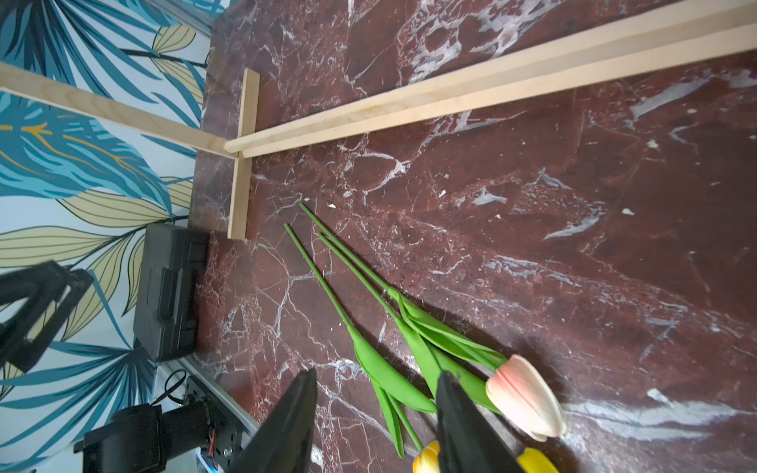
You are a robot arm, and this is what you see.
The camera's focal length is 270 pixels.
Work out how far the gripper fingertips are from the thin green stem at column 329, row 293. I need it in cm.
22.5 centimetres
